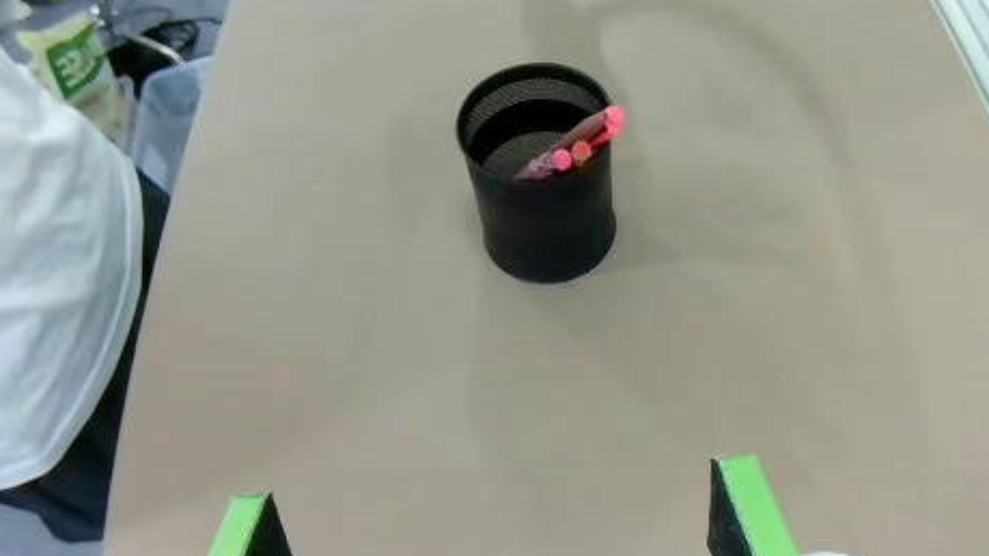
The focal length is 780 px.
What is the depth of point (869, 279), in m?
0.429
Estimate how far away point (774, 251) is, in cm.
44.9
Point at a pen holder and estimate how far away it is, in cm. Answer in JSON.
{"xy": [550, 229], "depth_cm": 41.9}
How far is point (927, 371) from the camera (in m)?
0.394
